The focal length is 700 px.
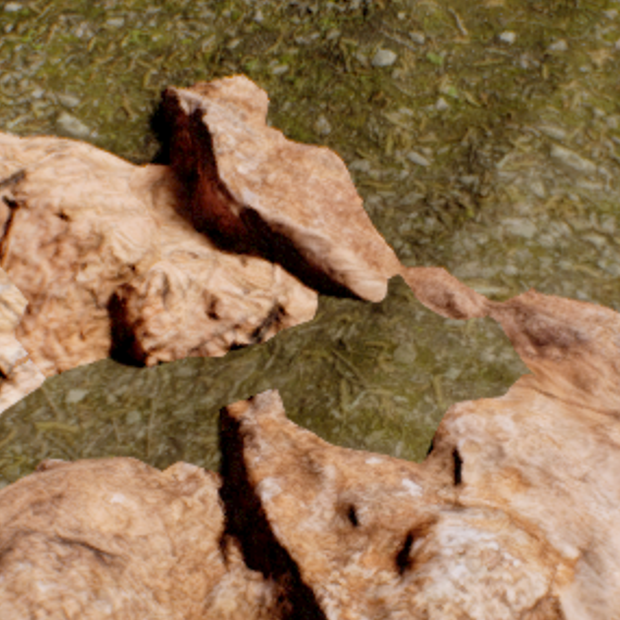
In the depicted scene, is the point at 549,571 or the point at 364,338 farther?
the point at 364,338

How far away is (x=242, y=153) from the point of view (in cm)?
3221

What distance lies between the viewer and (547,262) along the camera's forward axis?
88.0ft

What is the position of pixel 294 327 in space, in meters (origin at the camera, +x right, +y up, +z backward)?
(-0.47, -0.77, -27.08)

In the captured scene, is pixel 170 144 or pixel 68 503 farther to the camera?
pixel 170 144

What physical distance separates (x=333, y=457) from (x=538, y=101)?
21.0 metres

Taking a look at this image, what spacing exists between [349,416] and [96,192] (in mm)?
16245

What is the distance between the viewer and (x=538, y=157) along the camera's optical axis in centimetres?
3048

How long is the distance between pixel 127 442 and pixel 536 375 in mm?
14771

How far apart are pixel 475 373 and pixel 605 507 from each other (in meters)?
6.63

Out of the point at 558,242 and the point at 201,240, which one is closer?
the point at 558,242

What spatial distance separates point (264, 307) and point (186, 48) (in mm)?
20848

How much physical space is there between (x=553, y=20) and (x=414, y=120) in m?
10.4

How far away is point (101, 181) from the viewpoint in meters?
33.3

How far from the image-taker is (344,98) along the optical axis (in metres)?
35.9

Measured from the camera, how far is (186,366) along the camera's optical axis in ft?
89.3

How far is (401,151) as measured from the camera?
32.7m

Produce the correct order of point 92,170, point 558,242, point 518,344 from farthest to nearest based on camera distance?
point 92,170 → point 558,242 → point 518,344

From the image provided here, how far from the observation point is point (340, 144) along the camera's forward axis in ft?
111

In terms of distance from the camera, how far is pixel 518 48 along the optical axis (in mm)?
36056

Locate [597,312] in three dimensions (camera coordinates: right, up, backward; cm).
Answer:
(1067, -13, -2494)

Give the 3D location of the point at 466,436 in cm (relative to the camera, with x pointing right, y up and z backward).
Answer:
(512, -413, -2185)

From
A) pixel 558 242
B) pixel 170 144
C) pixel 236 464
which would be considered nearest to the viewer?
pixel 236 464
